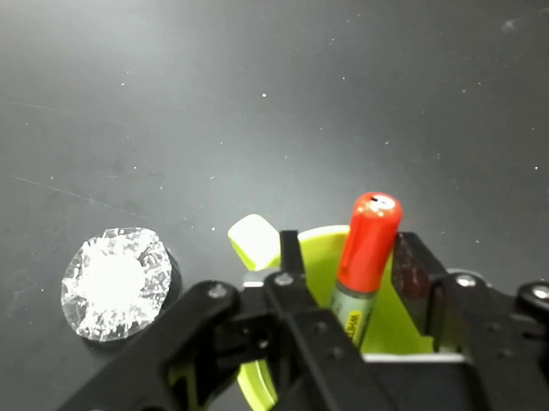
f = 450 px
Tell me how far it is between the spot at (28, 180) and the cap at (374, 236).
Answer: Looks like 0.285 metres.
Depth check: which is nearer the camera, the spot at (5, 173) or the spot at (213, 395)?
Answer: The spot at (213, 395).
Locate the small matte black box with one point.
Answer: I can't see the small matte black box here.
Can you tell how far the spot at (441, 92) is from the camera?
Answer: 0.324 metres from the camera.
